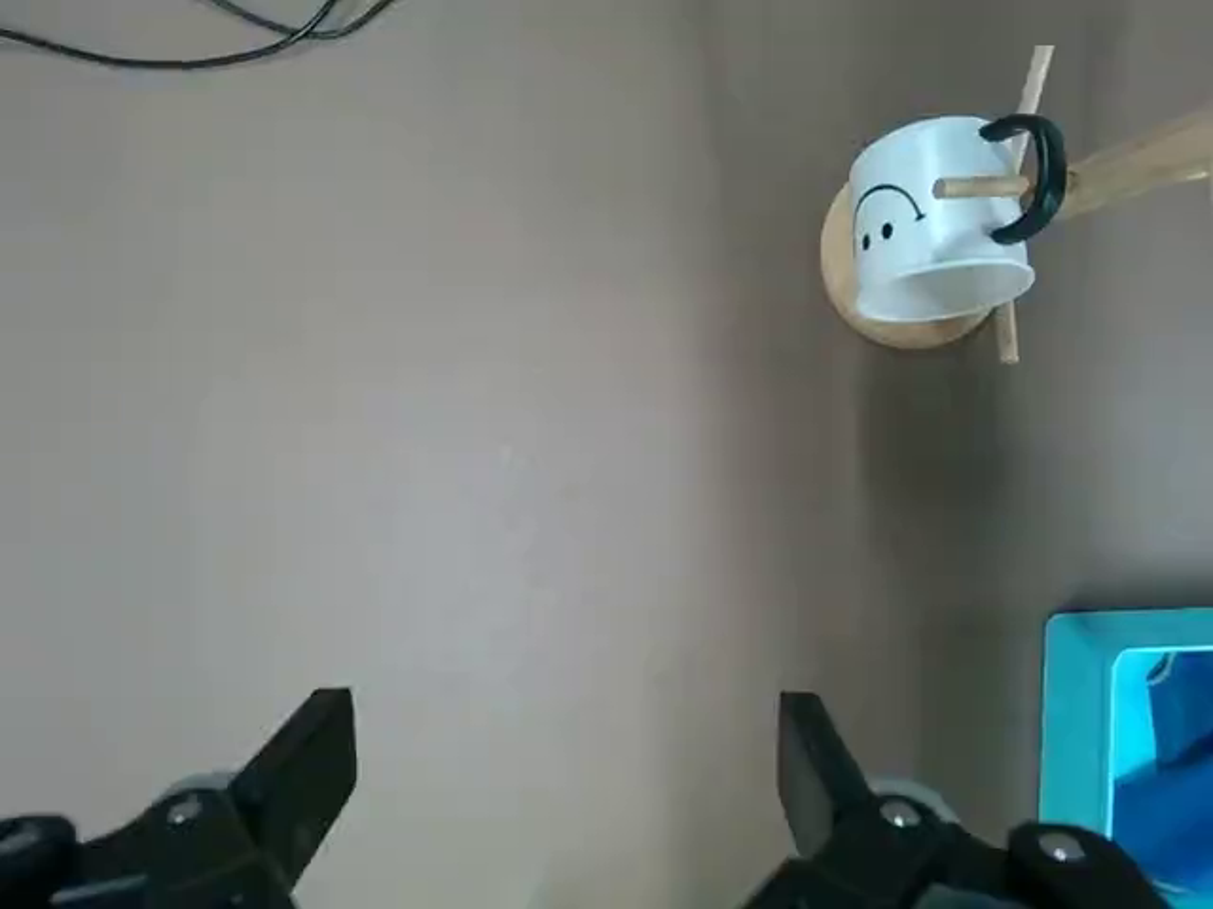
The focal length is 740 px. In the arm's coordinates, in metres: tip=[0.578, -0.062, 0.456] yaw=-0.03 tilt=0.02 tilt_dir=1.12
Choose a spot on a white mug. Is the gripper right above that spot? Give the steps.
White mug: at (933, 256)
Going straight down, the gripper lands at: (604, 468)
Gap right in the image ≈ 0.174 m
Gap up in the image ≈ 0.134 m
Image right, in the arm's axes = (cos(yaw), sin(yaw)) = (cos(-0.03), sin(-0.03)) = (1.000, -0.030)
Image up, in the arm's axes = (-sin(yaw), cos(yaw)) = (0.030, 1.000)
Move = gap right × image right + gap up × image up = 0.174 × (1.000, -0.030) + 0.134 × (0.030, 1.000) = (0.178, 0.129) m
Goal = tip + move = (0.578, -0.062) + (0.178, 0.129) = (0.756, 0.067) m
Length of the move = √(0.178² + 0.129²) = 0.220 m
Lined up (within 0.02 m)? 0.220 ≥ 0.02, so no
